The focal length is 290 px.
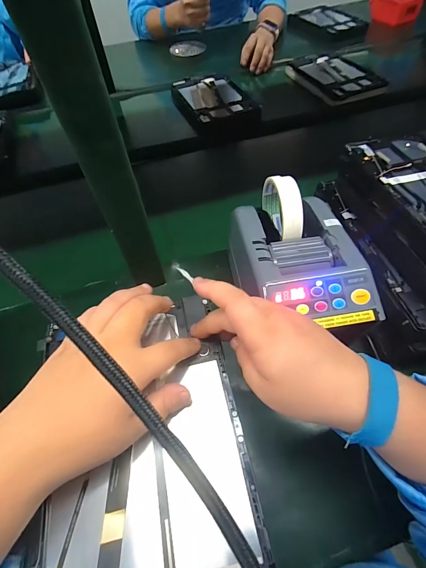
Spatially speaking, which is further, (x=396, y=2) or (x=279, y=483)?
(x=396, y=2)

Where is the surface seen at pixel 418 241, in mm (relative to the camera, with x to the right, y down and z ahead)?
(214, -44, 308)

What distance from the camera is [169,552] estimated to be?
180 mm

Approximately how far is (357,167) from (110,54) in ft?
3.71

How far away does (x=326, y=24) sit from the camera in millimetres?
980

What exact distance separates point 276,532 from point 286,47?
1.40 m

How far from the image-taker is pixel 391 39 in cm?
106.7

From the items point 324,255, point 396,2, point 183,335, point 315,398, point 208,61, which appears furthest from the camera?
point 396,2

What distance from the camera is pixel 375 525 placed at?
0.27 meters

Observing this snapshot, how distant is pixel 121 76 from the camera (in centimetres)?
104.5

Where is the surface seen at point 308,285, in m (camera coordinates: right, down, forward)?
(0.087, 0.002, 0.269)

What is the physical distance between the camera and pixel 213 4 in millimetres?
1122

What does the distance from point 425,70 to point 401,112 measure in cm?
14.5

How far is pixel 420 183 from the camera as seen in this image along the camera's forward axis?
0.34 m

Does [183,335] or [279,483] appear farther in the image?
[279,483]

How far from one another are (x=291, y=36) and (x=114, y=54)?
649 mm

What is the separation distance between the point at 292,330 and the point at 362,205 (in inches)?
10.09

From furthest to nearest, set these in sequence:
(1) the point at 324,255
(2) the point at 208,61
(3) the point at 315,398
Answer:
(2) the point at 208,61, (1) the point at 324,255, (3) the point at 315,398

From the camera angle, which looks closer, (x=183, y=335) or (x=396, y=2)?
(x=183, y=335)

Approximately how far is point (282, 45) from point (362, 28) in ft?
0.90

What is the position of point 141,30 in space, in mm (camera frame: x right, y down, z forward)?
(-246, -877, 1021)

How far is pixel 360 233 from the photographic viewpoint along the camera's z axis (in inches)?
14.74

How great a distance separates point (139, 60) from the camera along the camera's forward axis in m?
1.11
